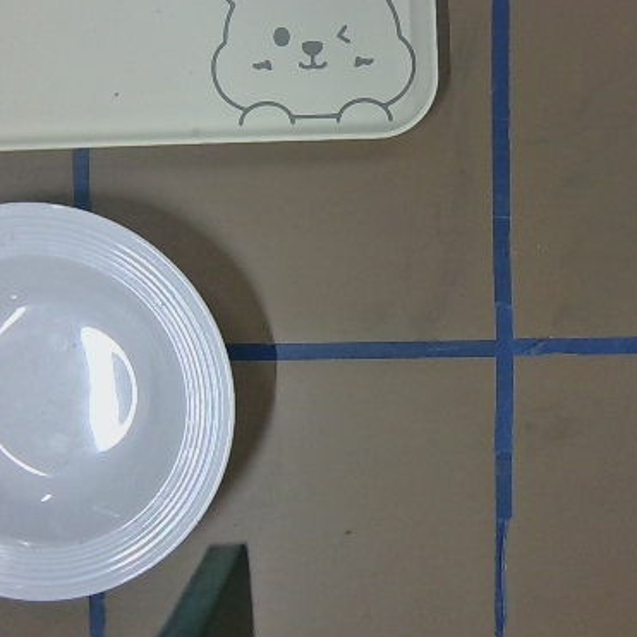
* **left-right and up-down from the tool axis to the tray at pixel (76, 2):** left by 21.5 cm; up by 18.3 cm
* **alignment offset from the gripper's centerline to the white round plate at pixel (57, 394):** left by 23.3 cm; down by 4.4 cm
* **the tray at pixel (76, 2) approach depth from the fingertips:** 31.2 cm
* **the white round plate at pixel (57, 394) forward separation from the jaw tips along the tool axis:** 30.6 cm
